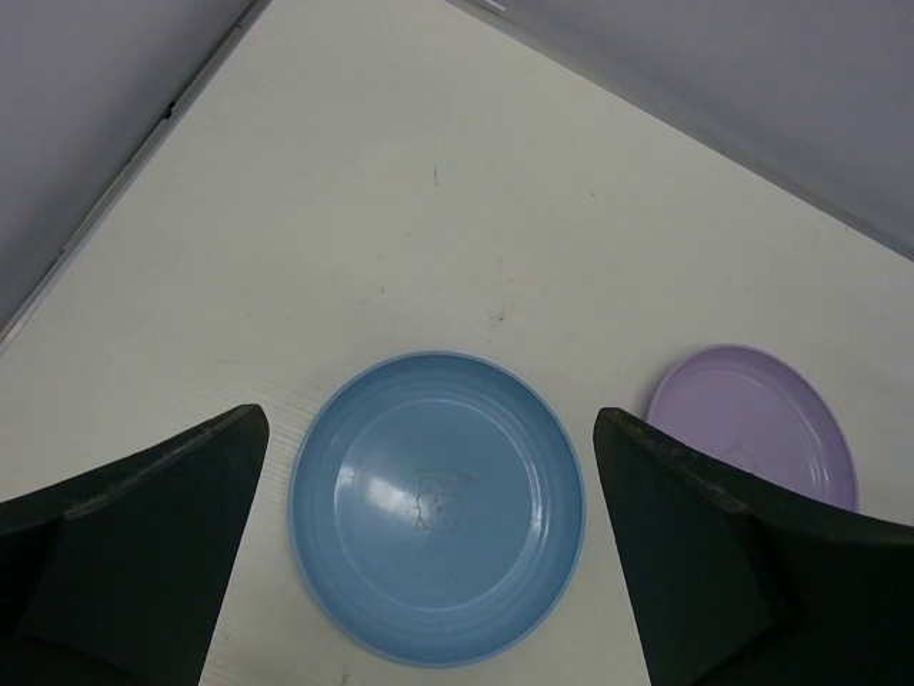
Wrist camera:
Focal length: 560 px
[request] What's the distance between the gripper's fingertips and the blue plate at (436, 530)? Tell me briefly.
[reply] The blue plate at (436, 530) is 0.245 m away.
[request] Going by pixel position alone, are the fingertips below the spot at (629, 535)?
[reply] No.
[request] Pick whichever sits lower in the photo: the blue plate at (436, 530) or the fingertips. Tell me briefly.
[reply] The blue plate at (436, 530) is lower in the photo.
